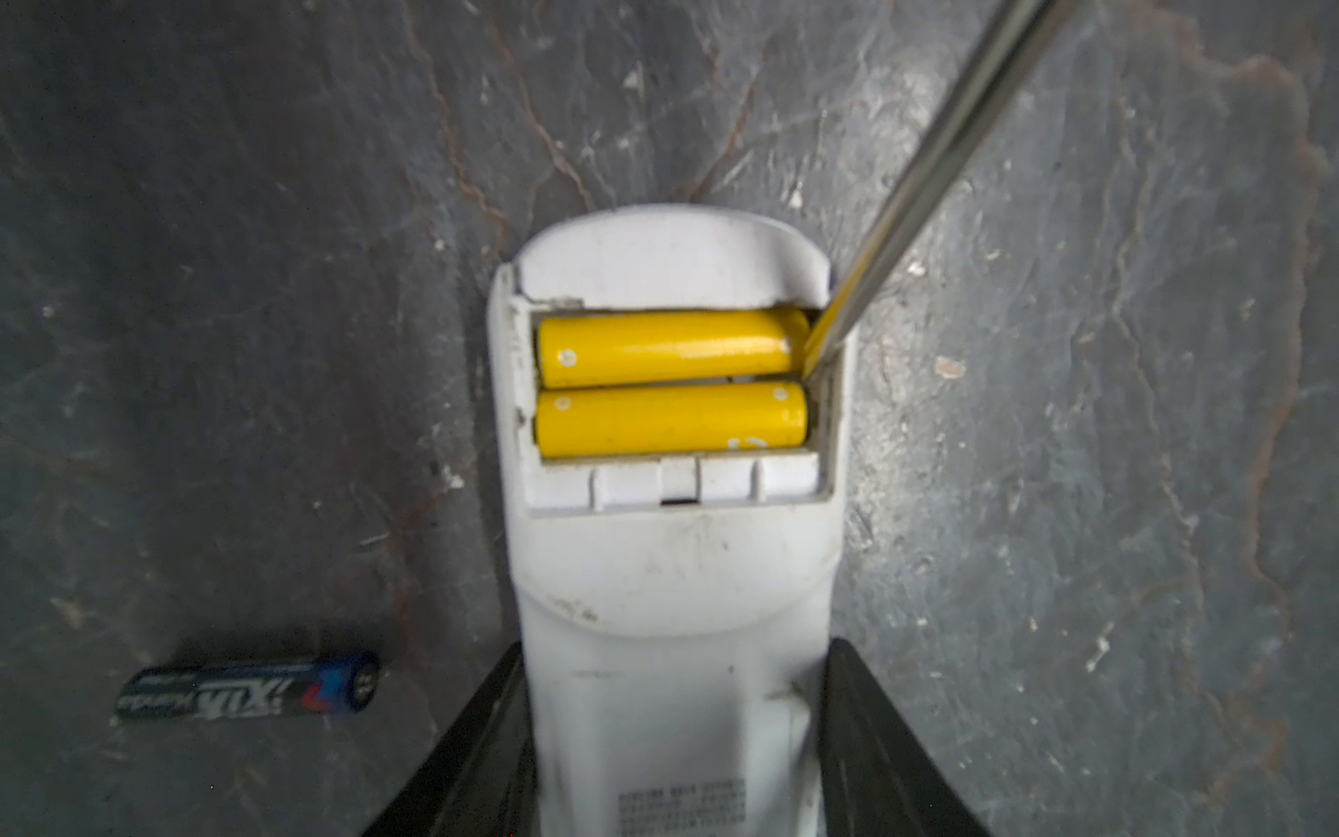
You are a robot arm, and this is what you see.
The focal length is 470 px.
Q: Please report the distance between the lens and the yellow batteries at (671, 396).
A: About 3 inches
